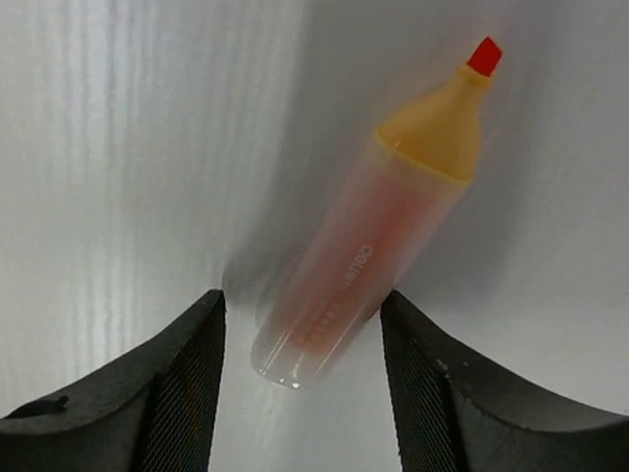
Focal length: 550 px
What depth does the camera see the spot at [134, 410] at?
3.0 in
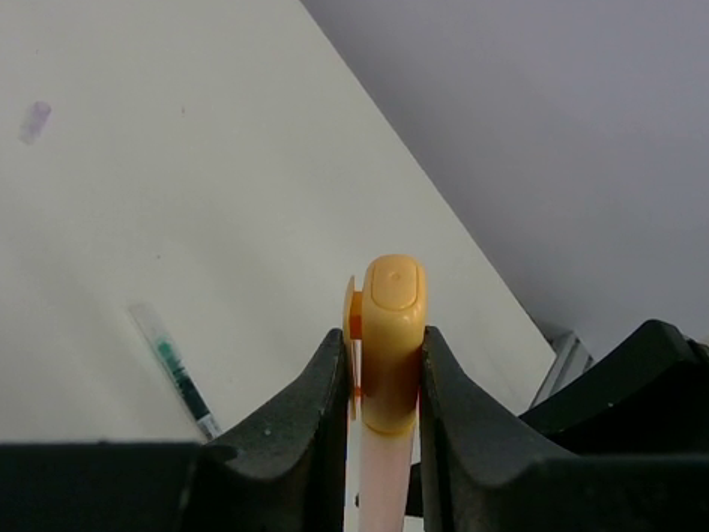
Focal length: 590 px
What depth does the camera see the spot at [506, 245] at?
30.5 in
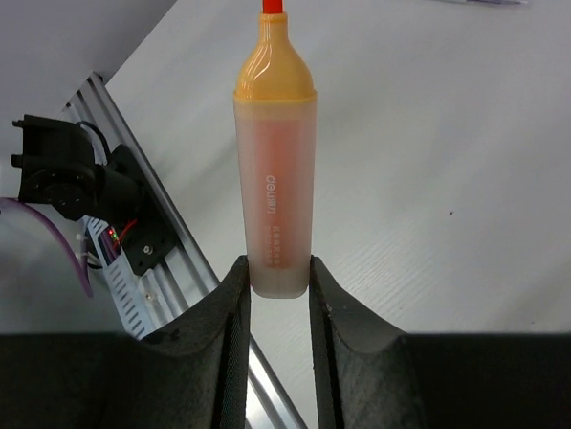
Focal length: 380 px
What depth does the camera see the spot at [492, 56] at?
12.7 in
